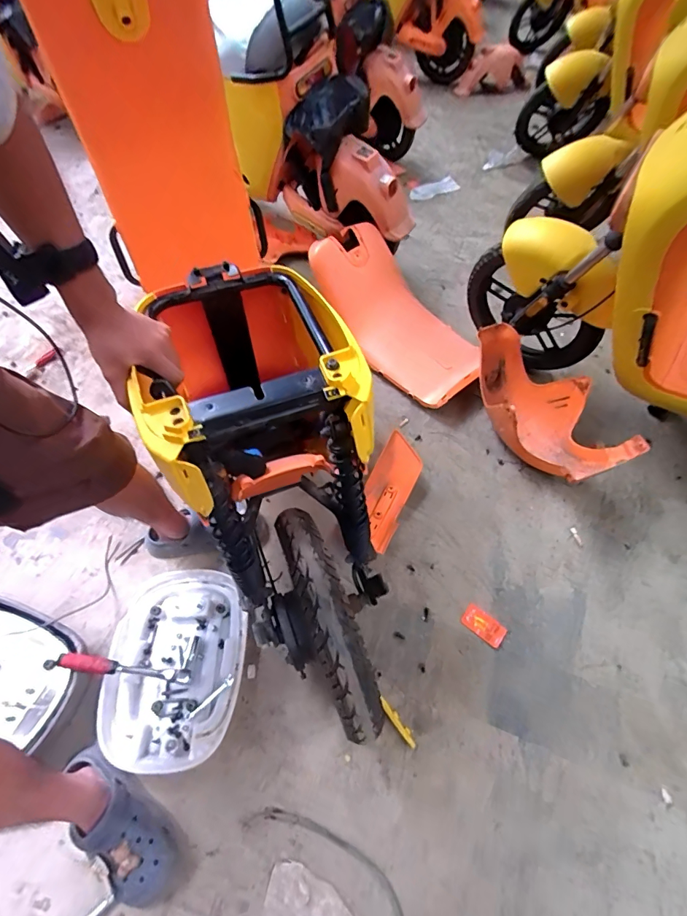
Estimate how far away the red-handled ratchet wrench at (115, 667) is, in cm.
79.5
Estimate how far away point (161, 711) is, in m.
0.826
